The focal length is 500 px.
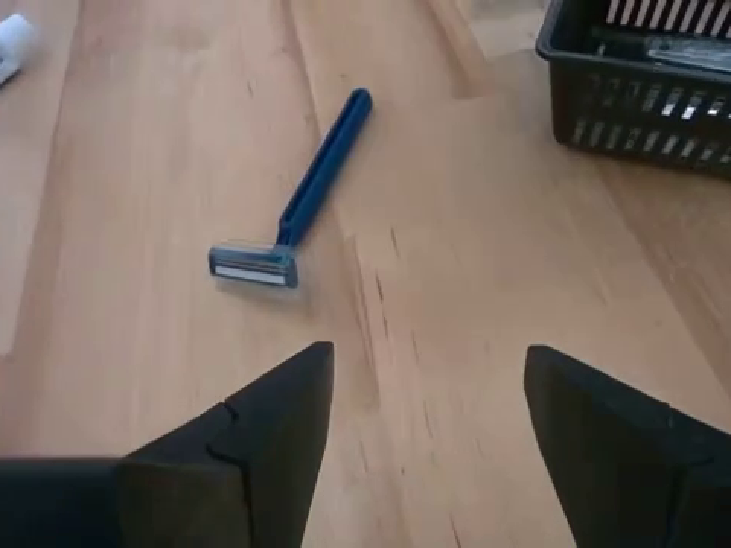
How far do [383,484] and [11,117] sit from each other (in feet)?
0.928

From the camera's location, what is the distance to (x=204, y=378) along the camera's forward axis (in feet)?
0.602

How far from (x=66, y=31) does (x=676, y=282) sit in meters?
0.373

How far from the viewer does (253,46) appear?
0.288m

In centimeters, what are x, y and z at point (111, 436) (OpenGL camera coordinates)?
(-8.9, -5.7, -17.7)

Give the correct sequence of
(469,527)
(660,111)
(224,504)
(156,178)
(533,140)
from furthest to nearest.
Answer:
(156,178)
(533,140)
(660,111)
(469,527)
(224,504)

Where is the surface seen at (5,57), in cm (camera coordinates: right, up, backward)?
(-20.4, 12.4, -29.3)

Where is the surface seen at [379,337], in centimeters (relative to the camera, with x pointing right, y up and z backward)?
(0.6, -2.3, -18.1)

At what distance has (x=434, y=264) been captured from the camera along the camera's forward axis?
19.4 cm

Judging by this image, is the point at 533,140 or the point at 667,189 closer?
the point at 667,189

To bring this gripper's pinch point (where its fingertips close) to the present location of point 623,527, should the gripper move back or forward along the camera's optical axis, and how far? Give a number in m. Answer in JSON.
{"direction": "back", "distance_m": 0.039}

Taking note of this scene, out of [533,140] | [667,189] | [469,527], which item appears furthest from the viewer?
[533,140]

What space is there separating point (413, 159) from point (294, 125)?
6.5 cm

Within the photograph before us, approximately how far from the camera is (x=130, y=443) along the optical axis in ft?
0.574

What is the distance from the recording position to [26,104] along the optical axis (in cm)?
28.8

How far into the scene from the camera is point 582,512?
81mm

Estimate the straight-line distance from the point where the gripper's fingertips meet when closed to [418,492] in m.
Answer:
0.065

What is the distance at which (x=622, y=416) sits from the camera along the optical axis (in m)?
0.070

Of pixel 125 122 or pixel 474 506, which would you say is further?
pixel 125 122

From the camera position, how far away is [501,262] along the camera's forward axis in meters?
0.190

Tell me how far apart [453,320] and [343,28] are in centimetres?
19.4

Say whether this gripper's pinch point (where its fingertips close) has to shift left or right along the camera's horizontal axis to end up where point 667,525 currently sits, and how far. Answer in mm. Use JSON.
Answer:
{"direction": "right", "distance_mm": 21}

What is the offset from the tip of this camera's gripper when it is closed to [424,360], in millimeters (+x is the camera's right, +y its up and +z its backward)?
(4, -11, -66)

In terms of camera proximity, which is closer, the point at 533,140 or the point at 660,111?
the point at 660,111

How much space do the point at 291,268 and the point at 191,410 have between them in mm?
61

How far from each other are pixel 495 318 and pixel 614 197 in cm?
7.6

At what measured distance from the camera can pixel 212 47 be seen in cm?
29.2
